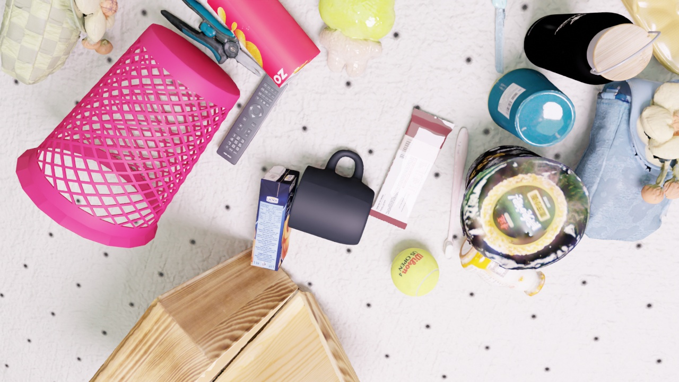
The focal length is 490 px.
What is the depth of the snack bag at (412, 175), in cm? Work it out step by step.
Edge pixels: (434, 115), (389, 222)
Real span across the view ≈ 15.4 cm
Apparent span = √((434 - 389)² + (222 - 115)²) = 116 px
Distance from the camera = focal length · real span / apparent span = 490 · 15.4 / 116 = 65.1 cm
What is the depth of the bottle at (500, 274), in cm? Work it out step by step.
Edge pixels: (459, 252), (541, 288)
Real span across the view ≈ 11.8 cm
Apparent span = √((541 - 459)² + (288 - 252)²) = 90 px
Distance from the camera = focal length · real span / apparent span = 490 · 11.8 / 90 = 64.2 cm
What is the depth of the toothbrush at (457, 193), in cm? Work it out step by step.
Edge pixels: (466, 128), (450, 258)
Real span across the view ≈ 17.3 cm
Apparent span = √((466 - 450)² + (258 - 128)²) = 131 px
Distance from the camera = focal length · real span / apparent span = 490 · 17.3 / 131 = 64.7 cm
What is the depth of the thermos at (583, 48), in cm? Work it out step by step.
Edge pixels: (530, 26), (647, 65)
Real span across the view ≈ 11.7 cm
Apparent span = √((647 - 530)² + (65 - 26)²) = 123 px
Distance from the camera = focal length · real span / apparent span = 490 · 11.7 / 123 = 46.6 cm
